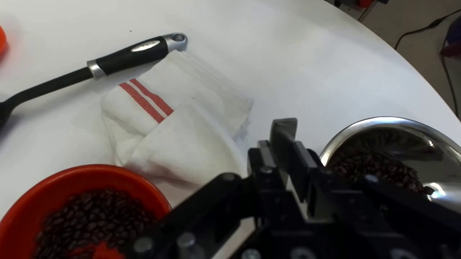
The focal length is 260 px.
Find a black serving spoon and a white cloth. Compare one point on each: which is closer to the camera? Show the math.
Black serving spoon: pixel (149, 50), depth ≈ 32.9 cm
White cloth: pixel (175, 114), depth ≈ 28.6 cm
Depths: 28.6 < 32.9
Closer: white cloth
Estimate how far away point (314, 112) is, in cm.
36.1
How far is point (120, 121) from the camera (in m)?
0.299
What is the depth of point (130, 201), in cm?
27.1
